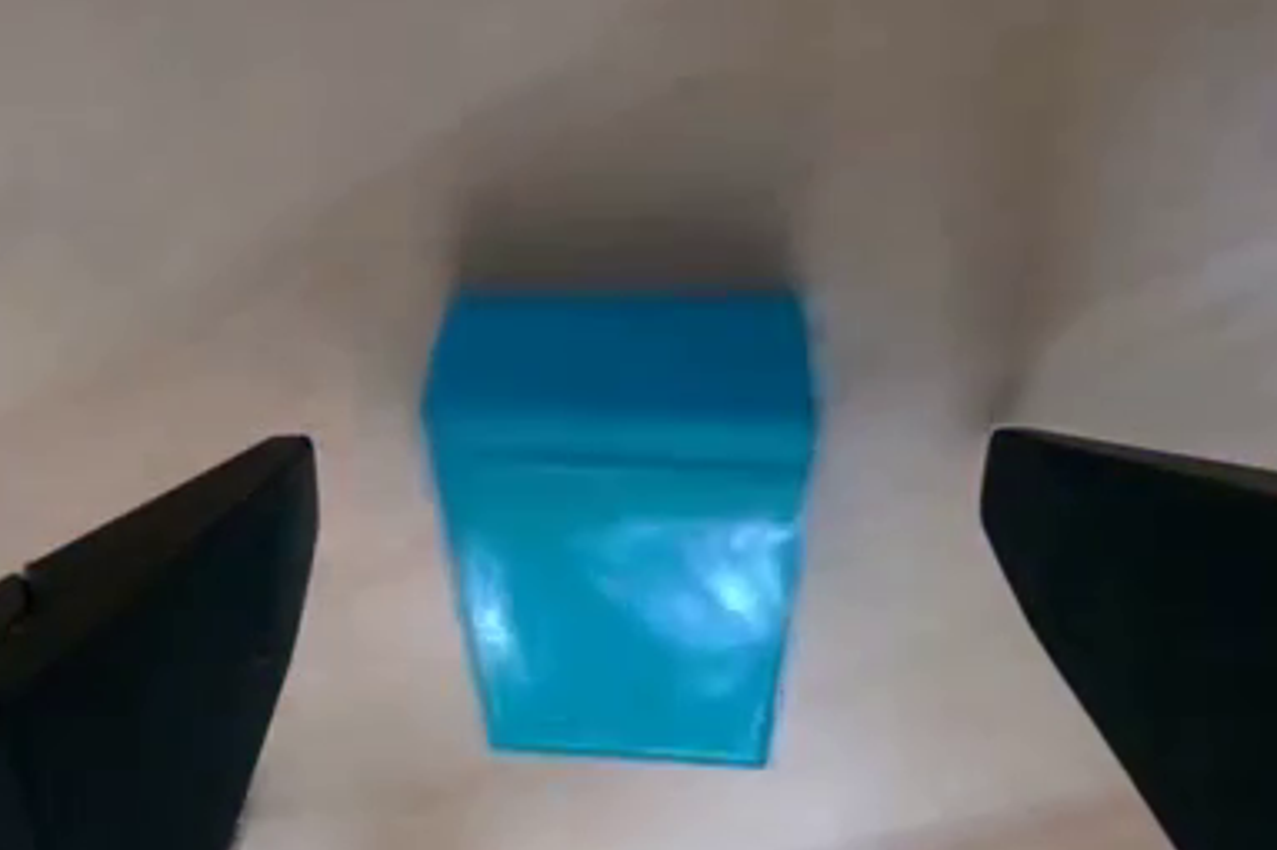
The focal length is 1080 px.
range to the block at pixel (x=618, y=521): 9cm.
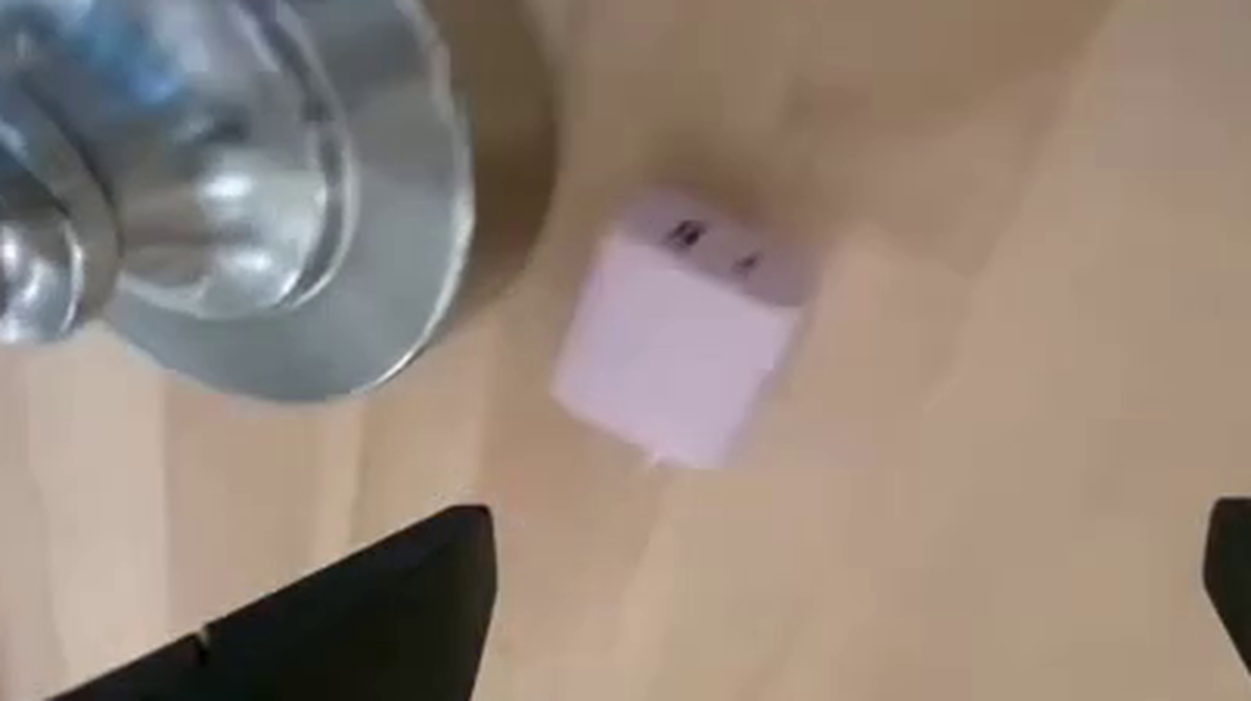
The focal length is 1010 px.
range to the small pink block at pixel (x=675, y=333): 20cm.
